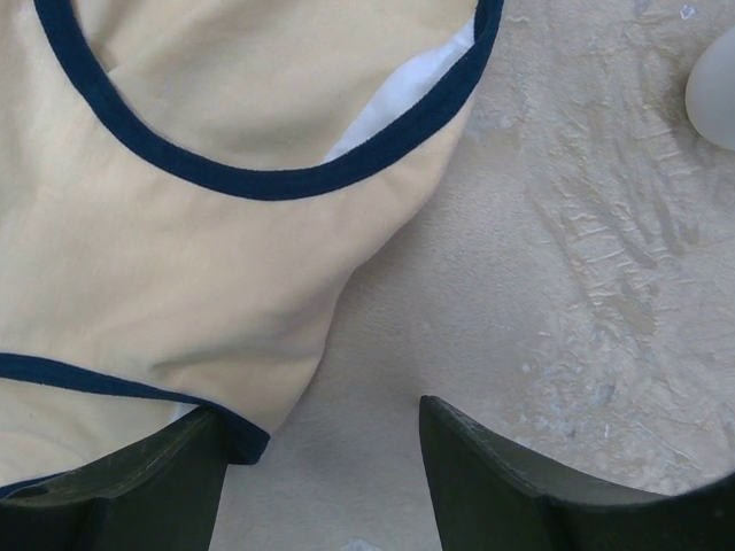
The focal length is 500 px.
- the surface at (32, 296) camera distance: 12.7 centimeters
- the surface at (68, 380) depth: 13.1 centimeters
- sensor-to-surface at (110, 247) distance: 12.8 centimeters
